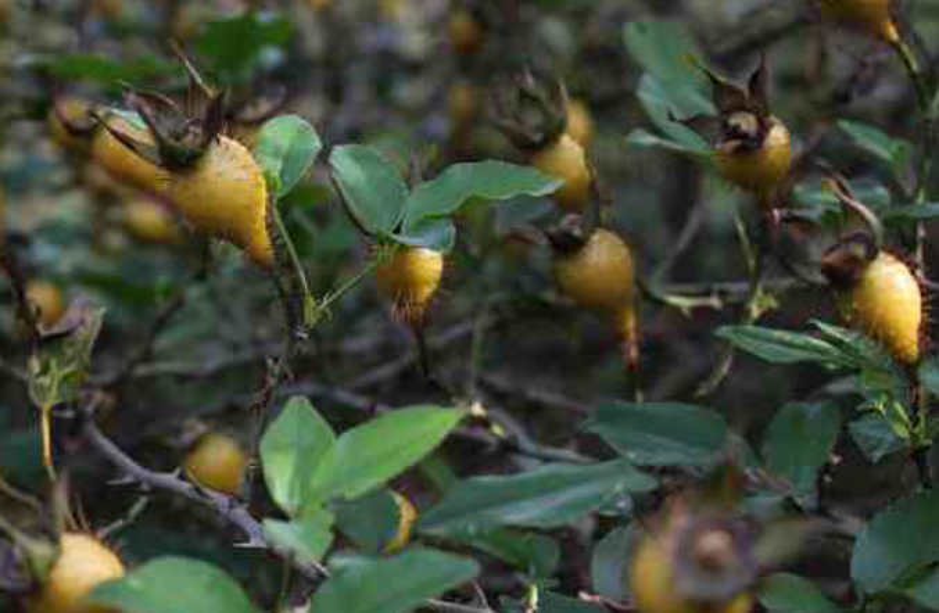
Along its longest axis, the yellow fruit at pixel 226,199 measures 30 mm.
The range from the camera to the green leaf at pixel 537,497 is 411 mm.
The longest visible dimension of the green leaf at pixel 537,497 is 48 mm.
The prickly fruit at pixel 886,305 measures 18 mm across.
